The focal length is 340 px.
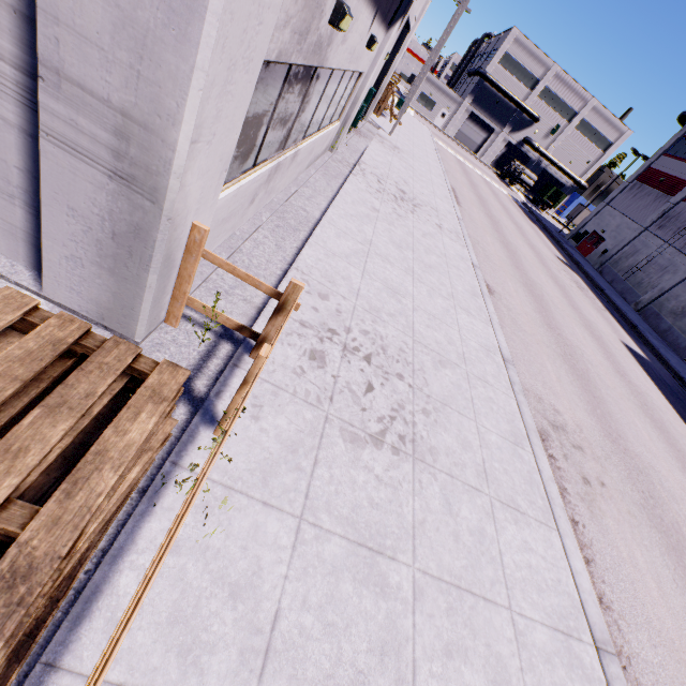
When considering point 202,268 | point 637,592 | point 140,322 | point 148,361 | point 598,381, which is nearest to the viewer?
point 148,361

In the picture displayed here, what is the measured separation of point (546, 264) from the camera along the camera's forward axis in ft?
71.7

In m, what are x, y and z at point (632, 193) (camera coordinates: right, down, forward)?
(29.93, -15.43, 35.41)

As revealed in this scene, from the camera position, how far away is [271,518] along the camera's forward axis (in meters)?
2.96

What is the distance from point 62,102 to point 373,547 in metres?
4.22

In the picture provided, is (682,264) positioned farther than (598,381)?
Yes

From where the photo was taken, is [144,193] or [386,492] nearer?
[144,193]

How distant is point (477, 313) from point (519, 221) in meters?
26.1

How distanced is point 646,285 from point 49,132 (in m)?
38.3

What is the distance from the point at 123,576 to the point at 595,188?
295ft

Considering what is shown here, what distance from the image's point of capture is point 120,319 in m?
3.34

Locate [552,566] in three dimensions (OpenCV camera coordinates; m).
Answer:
(2.63, 2.81, 4.31)

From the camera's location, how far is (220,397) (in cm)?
346

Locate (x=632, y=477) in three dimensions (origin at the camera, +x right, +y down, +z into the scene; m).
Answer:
(6.63, 3.08, 7.85)

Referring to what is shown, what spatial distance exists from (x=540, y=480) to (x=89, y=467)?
235 inches

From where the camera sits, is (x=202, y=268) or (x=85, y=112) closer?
(x=85, y=112)

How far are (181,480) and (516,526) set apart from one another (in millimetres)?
4112

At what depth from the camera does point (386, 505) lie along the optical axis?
3639 mm

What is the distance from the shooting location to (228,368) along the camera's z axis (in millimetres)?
3748

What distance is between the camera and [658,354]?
2045cm

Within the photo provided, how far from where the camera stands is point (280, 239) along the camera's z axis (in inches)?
253

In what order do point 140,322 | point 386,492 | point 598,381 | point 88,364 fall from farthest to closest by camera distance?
point 598,381 > point 386,492 > point 140,322 > point 88,364

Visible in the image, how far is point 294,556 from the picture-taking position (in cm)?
285
